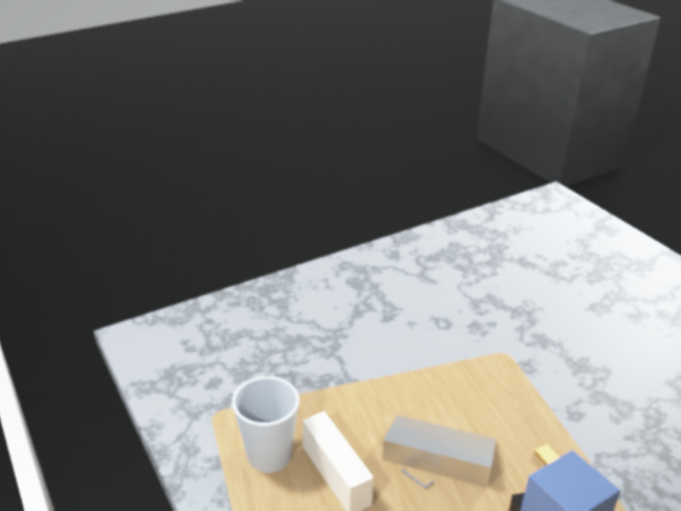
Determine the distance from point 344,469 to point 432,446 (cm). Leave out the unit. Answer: 12.6
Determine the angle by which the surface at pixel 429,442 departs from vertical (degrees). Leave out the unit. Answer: 66
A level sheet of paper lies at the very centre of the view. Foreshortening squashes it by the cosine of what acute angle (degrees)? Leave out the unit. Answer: 55
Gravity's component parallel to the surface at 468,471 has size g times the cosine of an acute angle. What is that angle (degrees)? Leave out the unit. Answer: 0
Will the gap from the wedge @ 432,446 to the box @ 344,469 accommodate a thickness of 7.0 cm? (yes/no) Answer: No.
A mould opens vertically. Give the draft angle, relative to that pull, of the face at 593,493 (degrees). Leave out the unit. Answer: 90
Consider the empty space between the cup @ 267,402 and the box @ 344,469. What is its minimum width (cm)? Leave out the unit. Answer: 1.1
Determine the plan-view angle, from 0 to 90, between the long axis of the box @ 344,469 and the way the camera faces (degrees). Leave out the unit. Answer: 30
